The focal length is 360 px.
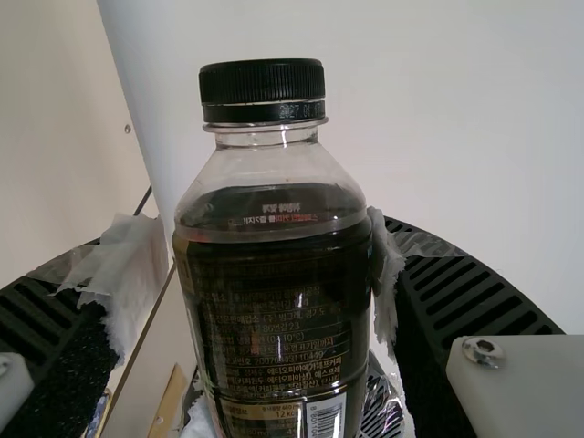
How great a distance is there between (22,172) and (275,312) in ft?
1.448

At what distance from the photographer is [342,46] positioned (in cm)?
47.7

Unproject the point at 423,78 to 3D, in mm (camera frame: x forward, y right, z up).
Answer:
(482, 179, 184)

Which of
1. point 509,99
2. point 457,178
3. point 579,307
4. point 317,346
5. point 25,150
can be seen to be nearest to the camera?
point 317,346

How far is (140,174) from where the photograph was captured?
27.20 inches

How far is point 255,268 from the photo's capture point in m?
0.090

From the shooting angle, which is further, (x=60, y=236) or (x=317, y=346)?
(x=60, y=236)

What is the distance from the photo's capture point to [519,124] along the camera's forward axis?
1.659ft

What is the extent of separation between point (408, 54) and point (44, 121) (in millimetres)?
461

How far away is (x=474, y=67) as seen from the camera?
1.517ft

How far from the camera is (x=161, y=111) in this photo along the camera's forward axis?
0.631m

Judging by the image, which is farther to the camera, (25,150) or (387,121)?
(387,121)

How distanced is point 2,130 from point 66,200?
14.2 cm

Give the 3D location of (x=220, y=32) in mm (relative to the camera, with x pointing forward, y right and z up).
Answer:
(515, -104, 263)

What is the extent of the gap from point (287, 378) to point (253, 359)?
11mm

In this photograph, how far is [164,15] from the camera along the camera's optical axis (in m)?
0.508

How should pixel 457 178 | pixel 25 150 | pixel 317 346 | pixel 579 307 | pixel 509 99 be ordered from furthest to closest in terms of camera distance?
1. pixel 579 307
2. pixel 457 178
3. pixel 509 99
4. pixel 25 150
5. pixel 317 346

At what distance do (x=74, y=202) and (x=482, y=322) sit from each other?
0.560 meters

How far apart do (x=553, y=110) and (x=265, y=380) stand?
0.567m

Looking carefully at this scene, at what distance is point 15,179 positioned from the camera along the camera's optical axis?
0.397 m

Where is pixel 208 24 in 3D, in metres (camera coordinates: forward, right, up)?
(0.509, -0.120, 0.272)

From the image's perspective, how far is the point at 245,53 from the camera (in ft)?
1.733

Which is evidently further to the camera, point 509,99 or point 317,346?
point 509,99
